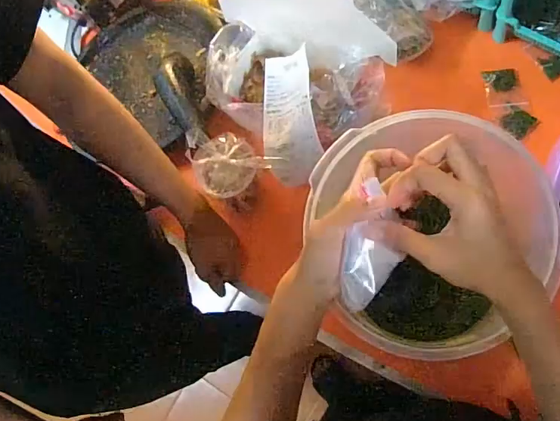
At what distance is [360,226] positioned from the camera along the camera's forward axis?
380 mm

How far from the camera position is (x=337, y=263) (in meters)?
0.379

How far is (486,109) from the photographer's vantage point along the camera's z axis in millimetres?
682

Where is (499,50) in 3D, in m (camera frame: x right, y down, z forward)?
(0.377, -0.279, 0.712)

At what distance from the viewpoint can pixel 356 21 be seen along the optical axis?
1.883ft

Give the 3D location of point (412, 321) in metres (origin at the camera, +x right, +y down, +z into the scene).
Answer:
(0.171, 0.150, 0.591)

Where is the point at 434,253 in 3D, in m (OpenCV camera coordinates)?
(0.119, 0.034, 0.346)

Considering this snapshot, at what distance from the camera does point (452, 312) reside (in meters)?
0.568

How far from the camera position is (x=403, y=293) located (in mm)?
600

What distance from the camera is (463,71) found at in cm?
71.4

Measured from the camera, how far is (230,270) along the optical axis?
26.34 inches

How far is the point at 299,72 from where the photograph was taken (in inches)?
24.64
